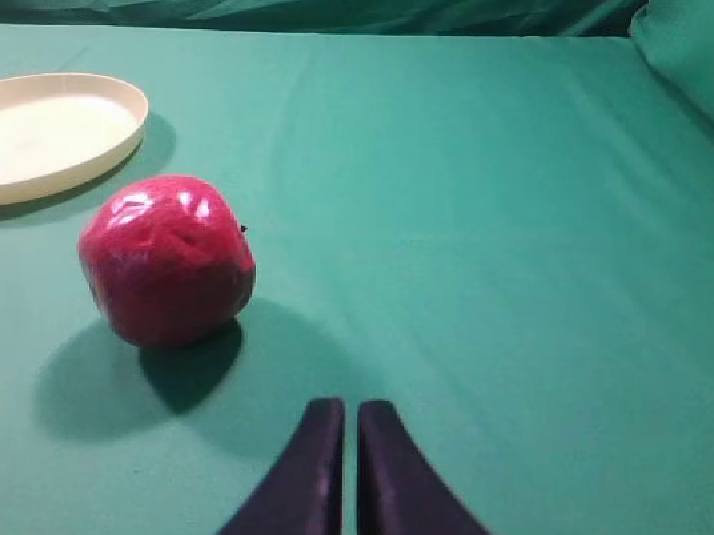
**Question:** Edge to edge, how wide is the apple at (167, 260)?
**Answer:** approximately 7.1 cm

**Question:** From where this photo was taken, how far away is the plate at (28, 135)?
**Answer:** approximately 50.7 cm

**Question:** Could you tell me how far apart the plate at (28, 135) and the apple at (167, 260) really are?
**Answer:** approximately 30.2 cm

